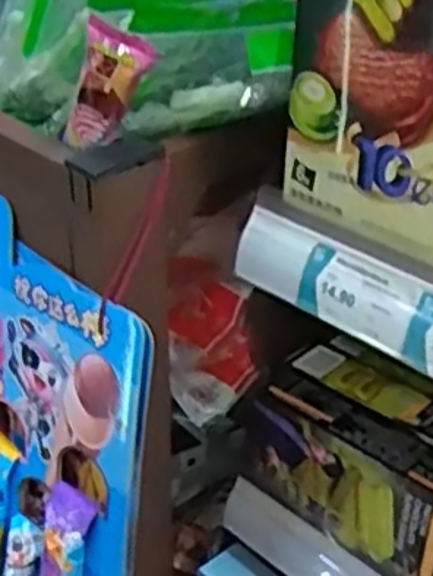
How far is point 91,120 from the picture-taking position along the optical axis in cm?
49.8

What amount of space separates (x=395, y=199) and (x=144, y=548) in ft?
1.17

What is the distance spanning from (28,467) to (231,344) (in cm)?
18.0

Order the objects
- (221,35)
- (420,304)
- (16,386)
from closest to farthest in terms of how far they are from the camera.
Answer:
(420,304)
(221,35)
(16,386)

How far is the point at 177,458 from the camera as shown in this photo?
0.69 metres

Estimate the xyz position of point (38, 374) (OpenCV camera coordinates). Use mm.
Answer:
(-115, 57, 564)

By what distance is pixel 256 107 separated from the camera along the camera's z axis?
0.51 meters

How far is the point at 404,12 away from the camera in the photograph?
1.399 ft

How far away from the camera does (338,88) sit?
46.8 centimetres

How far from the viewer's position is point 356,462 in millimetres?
554

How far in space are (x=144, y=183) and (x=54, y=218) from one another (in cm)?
7.0

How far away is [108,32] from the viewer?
471 mm

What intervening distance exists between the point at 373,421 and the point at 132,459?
16.0cm

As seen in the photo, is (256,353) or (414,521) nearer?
(414,521)

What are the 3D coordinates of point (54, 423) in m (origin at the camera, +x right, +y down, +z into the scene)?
(-0.104, 0.087, 0.555)

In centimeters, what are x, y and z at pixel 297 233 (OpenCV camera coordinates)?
(4.6, -3.1, 49.5)

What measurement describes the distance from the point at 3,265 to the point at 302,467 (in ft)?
0.79

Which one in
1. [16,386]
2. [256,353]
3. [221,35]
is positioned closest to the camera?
[221,35]

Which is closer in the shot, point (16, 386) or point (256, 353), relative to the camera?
point (16, 386)

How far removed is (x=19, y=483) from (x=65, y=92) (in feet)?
0.88

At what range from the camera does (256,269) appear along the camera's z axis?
1.698 ft

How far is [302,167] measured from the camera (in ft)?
1.65
